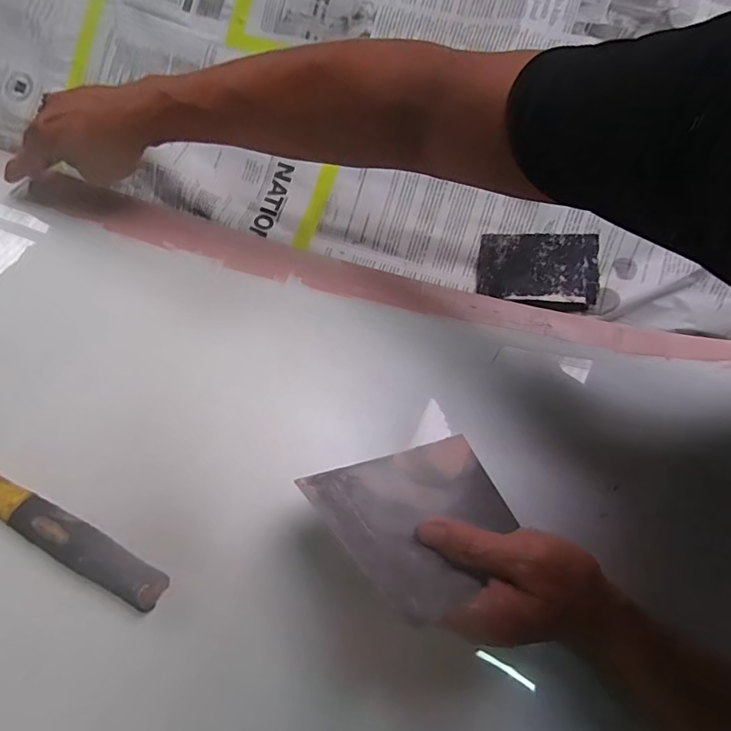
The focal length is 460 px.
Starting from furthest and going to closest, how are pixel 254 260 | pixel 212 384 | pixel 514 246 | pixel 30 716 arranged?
1. pixel 514 246
2. pixel 254 260
3. pixel 212 384
4. pixel 30 716

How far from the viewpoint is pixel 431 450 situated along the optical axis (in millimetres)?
330

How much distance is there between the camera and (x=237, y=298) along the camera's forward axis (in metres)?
0.408

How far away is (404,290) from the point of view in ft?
1.358

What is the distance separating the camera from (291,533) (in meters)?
0.326

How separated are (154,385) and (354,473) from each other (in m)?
0.196

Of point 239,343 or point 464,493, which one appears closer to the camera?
point 464,493

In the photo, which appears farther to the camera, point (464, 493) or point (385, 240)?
point (385, 240)

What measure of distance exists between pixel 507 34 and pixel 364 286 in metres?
0.289

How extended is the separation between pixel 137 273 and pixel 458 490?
328 mm

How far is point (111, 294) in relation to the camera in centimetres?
40.2

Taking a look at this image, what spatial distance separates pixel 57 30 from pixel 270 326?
1.489 feet

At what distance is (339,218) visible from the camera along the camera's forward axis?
19.33 inches

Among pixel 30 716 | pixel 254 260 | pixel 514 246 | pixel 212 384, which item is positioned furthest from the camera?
pixel 514 246

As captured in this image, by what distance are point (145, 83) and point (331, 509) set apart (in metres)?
0.346

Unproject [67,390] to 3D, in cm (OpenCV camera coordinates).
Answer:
(-23.6, 2.0, 36.5)

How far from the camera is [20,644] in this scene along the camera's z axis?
0.292 metres

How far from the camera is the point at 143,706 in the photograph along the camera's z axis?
0.907 feet

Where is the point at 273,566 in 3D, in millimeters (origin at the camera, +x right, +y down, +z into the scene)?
(-63, 137, 315)

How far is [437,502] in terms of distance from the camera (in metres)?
0.299

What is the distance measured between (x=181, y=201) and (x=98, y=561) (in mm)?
367

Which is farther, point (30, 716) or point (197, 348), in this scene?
point (197, 348)

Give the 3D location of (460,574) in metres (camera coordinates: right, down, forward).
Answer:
(0.053, 0.118, 0.260)
